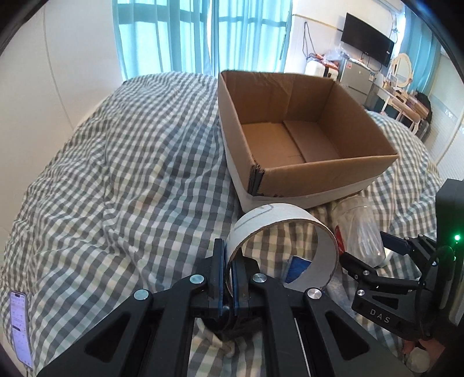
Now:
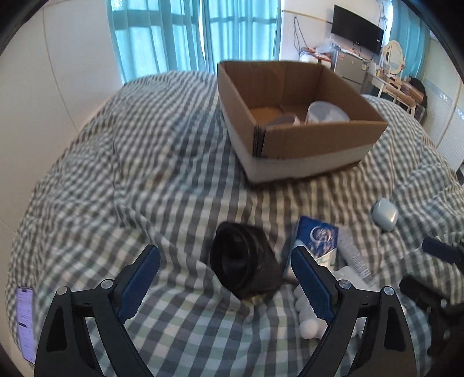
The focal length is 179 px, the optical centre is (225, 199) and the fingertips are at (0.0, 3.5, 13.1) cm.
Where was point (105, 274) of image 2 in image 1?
[96, 301]
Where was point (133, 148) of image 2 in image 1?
[125, 162]
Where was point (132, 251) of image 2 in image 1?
[121, 281]
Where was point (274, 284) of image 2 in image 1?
[255, 328]
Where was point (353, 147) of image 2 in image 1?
[358, 181]
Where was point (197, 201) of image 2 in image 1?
[186, 234]
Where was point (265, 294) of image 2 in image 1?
[247, 334]
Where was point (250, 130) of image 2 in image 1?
[247, 168]
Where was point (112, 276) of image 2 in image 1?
[104, 303]
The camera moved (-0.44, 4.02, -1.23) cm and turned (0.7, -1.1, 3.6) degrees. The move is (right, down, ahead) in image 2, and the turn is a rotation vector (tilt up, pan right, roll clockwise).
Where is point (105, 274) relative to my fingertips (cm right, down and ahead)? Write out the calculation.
Same point in image 1: (96, 301)
Lens distortion: too large to triangulate
Depth ~ 14.2 cm
Right of the camera ~ -12.3 cm
Down from the camera ~ 7.8 cm
Offset = (right, down, depth) - fingertips = (-12.3, 7.8, 14.2) - (0.0, 3.5, 13.1) = (-12.3, 4.3, 1.1) cm
Between the fingers? no
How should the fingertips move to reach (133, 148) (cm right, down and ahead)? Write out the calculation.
Same point in image 1: (125, 162)
Lens distortion: too large to triangulate
Depth ~ 27.1 cm
Right of the camera ~ -15.7 cm
Down from the camera ~ -8.6 cm
Offset = (right, down, depth) - fingertips = (-15.7, -8.6, 27.1) - (0.0, 3.5, 13.1) = (-15.7, -12.1, 14.0) cm
Between the fingers? no
